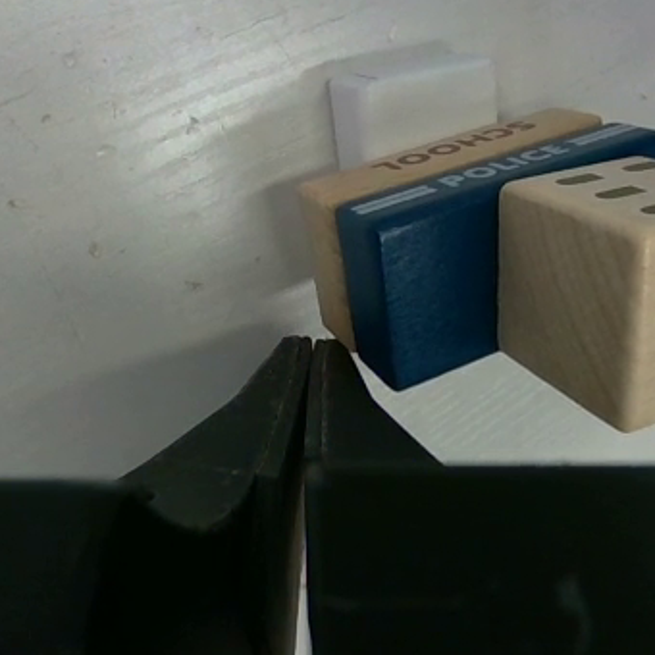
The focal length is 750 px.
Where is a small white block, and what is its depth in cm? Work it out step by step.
Position in the image: (405, 106)
Opposite edges: (335, 123), (495, 92)
Span in pixels = √((495 - 335)² + (123 - 92)²) = 163 px
Actual span ≈ 3.1 cm
Depth = focal length × actual span / span in pixels = 750 × 3.1 / 163 = 14.3 cm
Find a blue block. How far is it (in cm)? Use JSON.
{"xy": [419, 243], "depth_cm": 11.3}
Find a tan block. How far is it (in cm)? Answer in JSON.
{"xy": [461, 151], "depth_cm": 13.2}
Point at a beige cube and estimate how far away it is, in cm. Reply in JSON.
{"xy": [640, 286], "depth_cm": 9.5}
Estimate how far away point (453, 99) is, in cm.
13.8
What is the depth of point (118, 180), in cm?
13.1
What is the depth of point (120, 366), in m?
0.141
